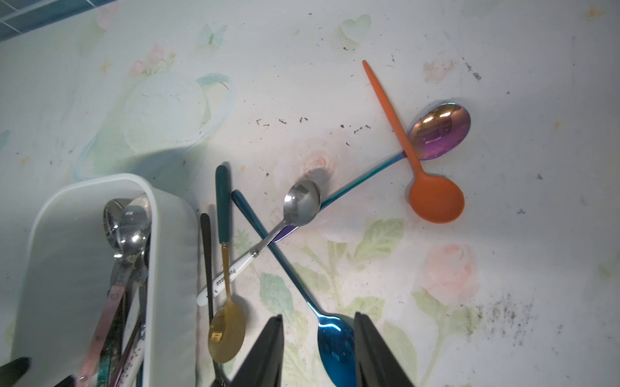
**If the orange spoon near (436, 196) should be pushed toward the pink handle near (117, 289), do the fingers go on its right or left side in the camera image?**
right

**Suppose the pink handle near (117, 289) is rotated so it points at the orange spoon near (436, 196). Does it then point right or left in the camera's view?**
right

